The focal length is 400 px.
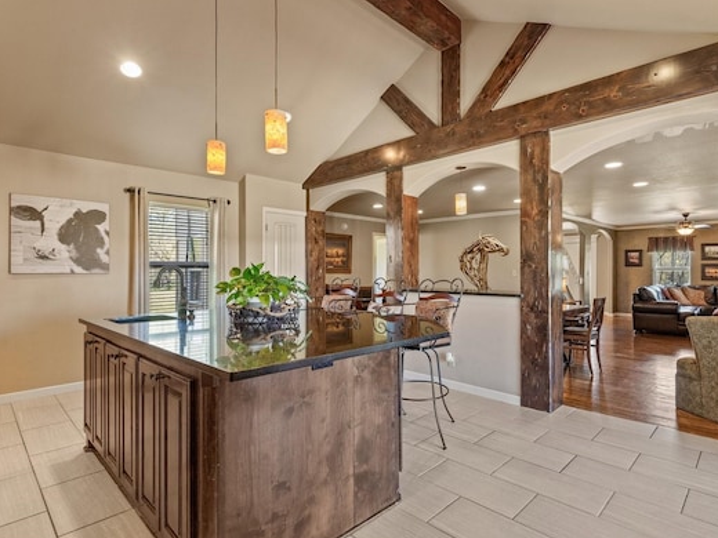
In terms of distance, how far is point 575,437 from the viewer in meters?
2.84

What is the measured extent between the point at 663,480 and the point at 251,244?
481cm

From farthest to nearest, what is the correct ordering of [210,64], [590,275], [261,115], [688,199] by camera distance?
[590,275]
[688,199]
[261,115]
[210,64]

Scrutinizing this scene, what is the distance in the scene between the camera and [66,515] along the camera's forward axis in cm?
217

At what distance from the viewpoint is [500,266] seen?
8885 millimetres

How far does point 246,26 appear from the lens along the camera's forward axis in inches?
141

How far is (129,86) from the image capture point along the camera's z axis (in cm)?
386

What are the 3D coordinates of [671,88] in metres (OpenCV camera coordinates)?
(2.26, -1.30, 2.70)

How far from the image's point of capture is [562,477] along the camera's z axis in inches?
90.3

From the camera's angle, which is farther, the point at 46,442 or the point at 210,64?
the point at 210,64

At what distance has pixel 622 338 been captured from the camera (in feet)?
23.5

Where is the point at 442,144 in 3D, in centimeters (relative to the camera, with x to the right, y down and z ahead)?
(90, -132, 417)

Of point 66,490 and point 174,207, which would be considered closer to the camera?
point 66,490

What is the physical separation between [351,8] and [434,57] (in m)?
1.10

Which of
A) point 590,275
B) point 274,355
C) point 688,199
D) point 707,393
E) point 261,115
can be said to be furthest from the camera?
point 590,275

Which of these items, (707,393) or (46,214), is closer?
(707,393)

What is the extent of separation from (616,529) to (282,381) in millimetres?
1747

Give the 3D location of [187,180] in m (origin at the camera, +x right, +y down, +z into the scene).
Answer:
(-2.10, -1.10, 5.14)

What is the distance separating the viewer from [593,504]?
6.63 feet

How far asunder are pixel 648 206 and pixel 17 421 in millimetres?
10018

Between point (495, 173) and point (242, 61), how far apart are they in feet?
12.1

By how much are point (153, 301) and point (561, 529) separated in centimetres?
463

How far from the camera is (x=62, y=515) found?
2176 millimetres
